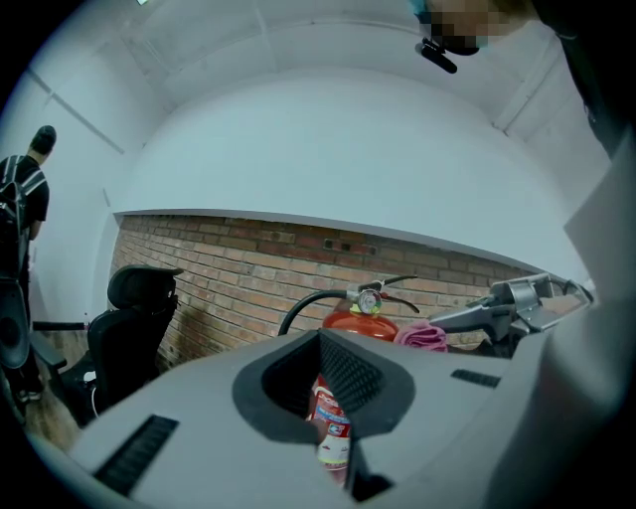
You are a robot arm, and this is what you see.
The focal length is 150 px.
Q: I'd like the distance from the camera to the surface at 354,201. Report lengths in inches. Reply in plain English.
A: Somewhere near 20.9 inches.
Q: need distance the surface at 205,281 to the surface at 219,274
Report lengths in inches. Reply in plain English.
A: About 4.0 inches.
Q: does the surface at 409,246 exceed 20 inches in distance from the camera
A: yes
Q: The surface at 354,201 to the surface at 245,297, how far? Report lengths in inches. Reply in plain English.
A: About 24.4 inches.
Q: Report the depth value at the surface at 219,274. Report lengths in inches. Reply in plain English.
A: Maybe 26.7 inches.
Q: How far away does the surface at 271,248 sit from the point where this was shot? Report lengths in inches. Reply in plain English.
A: Roughly 26.8 inches from the viewpoint.
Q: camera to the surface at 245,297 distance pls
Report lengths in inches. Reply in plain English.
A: It's 25.3 inches away.
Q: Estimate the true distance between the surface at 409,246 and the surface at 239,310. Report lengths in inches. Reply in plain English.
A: Looks like 32.9 inches.
